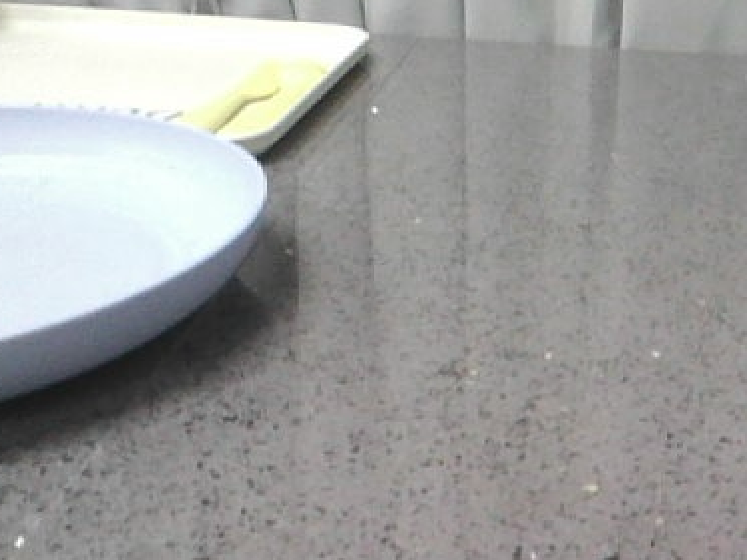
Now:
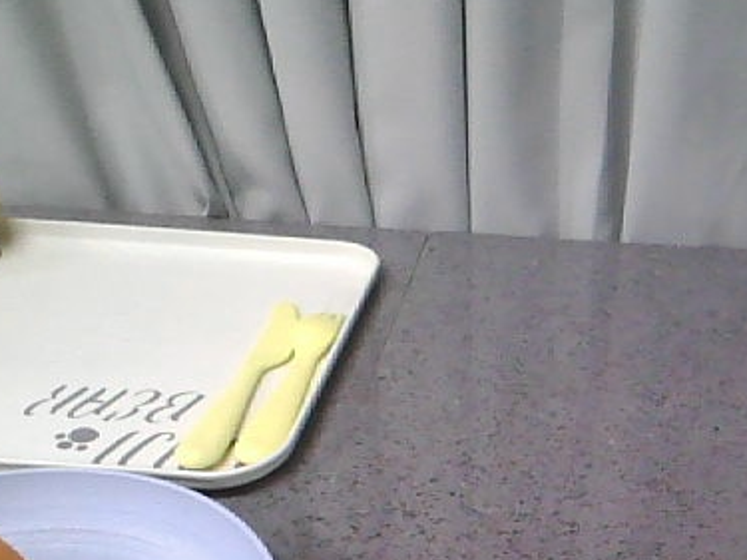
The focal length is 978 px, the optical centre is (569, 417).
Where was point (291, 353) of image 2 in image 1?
[275, 89]
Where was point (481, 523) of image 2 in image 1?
[473, 199]
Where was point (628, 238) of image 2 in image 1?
[626, 45]
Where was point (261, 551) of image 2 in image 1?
[238, 153]
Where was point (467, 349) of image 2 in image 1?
[459, 102]
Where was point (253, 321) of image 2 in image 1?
[237, 74]
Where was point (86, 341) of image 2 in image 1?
[62, 79]
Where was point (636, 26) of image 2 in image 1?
out of view
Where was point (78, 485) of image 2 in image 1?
[45, 122]
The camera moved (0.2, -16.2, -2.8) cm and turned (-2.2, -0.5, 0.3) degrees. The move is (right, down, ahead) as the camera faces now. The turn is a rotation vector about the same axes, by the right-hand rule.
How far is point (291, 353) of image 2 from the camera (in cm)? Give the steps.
In image 1: (275, 89)
Lens distortion: small
Without the rotation = (275, 89) rotated by (2.2, 0.5, -0.3) degrees = (278, 49)
Shift in y = 49 - 353 = -304 px
Pixels from centre = 49 - 417 = -368 px
Depth = (focal length × move down - pixels from centre × move ahead) / shift = (978 × (-16.2) - (-368) × (-2.8)) / (-304) = (-15843.6 - 1030.4) / (-304) = -16874 / (-304) = 55.5 cm
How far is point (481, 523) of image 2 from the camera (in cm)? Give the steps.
In image 1: (473, 199)
Lens distortion: small
Without the rotation = (473, 199) rotated by (2.2, 0.5, -0.3) degrees = (480, 160)
Shift in y = 160 - 523 = -363 px
Pixels from centre = 160 - 417 = -257 px
Depth = (focal length × move down - pixels from centre × move ahead) / shift = (978 × (-16.2) - (-257) × (-2.8)) / (-363) = (-15843.6 - 719.6) / (-363) = -16563.2 / (-363) = 45.6 cm
